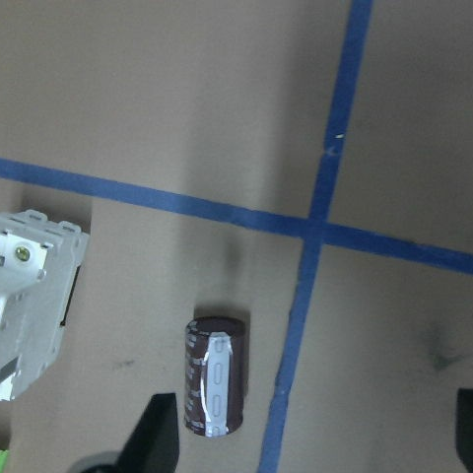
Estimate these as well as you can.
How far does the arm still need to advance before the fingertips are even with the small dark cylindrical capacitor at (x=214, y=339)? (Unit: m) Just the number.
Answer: 0.054
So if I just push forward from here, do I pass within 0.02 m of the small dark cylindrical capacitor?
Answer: No.
